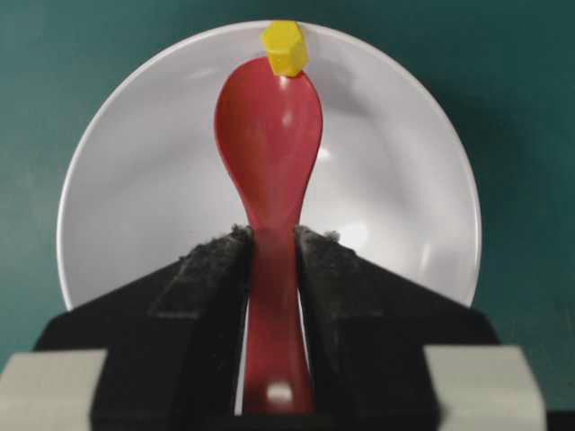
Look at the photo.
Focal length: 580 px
Question: Range to the bowl at (135, 180)? Report lengths in mm.
Answer: approx. 241 mm

Question: Give me the direct distance from the spot at (535, 162) to the spot at (106, 142). Report lengths in mm.
Answer: approx. 181 mm

